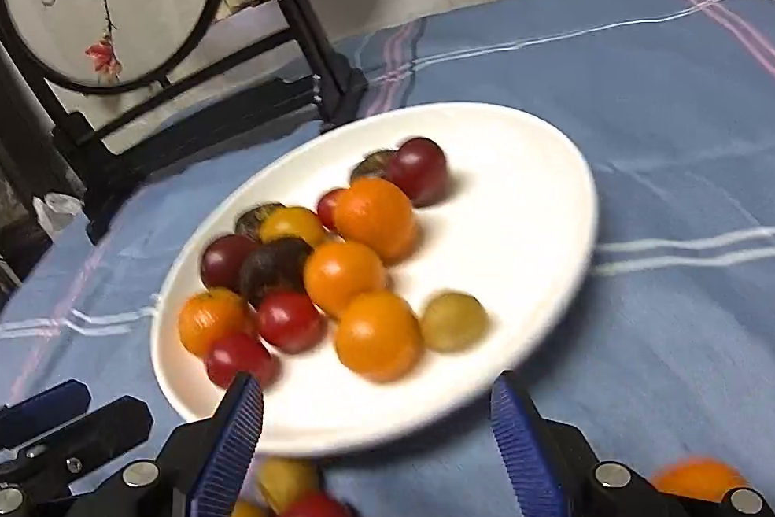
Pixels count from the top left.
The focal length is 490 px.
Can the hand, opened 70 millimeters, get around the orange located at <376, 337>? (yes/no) yes
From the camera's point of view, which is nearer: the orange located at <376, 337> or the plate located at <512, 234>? the orange
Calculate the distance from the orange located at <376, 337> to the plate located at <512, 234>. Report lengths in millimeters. 95 millimeters
